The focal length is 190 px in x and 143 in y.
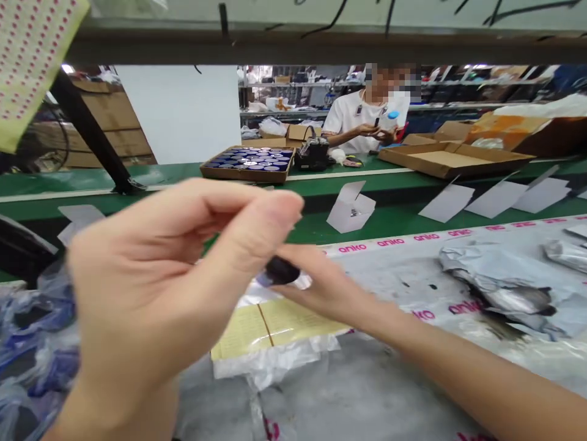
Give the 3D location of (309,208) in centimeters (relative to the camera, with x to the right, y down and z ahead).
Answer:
(6.0, -7.0, 84.0)

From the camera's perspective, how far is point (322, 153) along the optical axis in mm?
802

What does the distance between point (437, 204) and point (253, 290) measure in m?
0.558

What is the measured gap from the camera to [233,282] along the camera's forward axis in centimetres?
6.0

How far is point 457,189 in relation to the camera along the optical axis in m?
0.592

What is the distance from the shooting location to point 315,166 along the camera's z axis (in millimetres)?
832

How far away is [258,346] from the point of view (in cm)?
26.1

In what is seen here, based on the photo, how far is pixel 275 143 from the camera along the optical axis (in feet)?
5.981

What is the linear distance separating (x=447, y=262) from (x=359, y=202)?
0.713ft

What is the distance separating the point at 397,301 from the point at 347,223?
8.49 inches

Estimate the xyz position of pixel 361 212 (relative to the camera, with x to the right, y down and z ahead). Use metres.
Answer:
(0.157, -0.025, 0.510)

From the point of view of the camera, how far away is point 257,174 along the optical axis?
2.155 ft

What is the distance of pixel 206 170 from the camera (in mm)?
654

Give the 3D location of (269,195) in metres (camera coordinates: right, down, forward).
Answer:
(-0.009, -0.012, 0.066)

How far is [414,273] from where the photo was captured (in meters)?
0.428
